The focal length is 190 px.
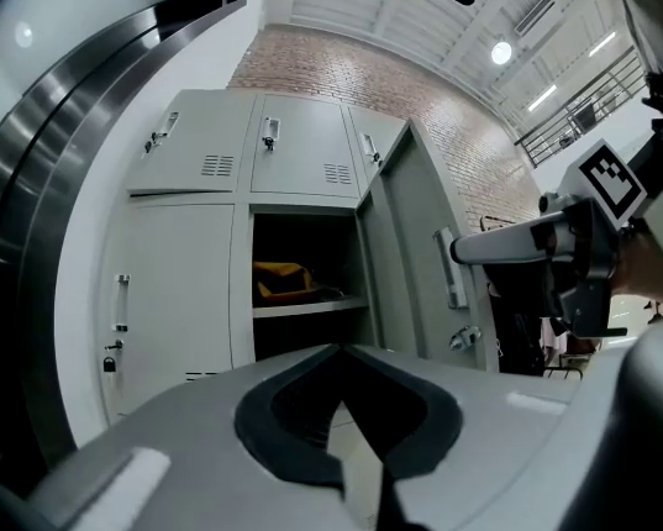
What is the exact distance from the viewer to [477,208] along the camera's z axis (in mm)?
1284

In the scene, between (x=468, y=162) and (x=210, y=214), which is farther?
(x=468, y=162)

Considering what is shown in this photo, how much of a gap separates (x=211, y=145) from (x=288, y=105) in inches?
11.25

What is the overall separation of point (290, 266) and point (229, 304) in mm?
175

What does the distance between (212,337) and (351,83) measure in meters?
2.194

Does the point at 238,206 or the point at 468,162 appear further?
the point at 468,162

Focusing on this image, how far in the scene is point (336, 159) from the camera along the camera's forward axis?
0.452 meters

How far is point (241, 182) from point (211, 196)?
72 mm

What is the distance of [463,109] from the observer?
6.744 feet

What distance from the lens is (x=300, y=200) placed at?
15.48 inches

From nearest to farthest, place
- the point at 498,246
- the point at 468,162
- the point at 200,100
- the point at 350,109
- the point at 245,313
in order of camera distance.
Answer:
the point at 498,246 → the point at 245,313 → the point at 200,100 → the point at 350,109 → the point at 468,162

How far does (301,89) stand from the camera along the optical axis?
1.120 m

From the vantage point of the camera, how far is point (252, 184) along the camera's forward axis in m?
0.371

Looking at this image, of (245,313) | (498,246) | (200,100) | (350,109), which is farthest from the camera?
(350,109)

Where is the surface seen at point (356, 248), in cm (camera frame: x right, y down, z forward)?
(5.9, -3.9, 43.6)

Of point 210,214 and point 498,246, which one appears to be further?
point 210,214

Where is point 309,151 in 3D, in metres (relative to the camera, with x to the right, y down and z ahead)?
(-0.060, -0.300, 0.436)

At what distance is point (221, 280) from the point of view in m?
0.308

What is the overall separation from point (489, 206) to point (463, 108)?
7.646 ft

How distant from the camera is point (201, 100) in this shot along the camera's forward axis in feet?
1.232

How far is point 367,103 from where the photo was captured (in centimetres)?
127.5

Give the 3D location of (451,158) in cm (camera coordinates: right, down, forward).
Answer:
(111.0, -97.3, 137.7)

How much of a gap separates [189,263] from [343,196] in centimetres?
35.9
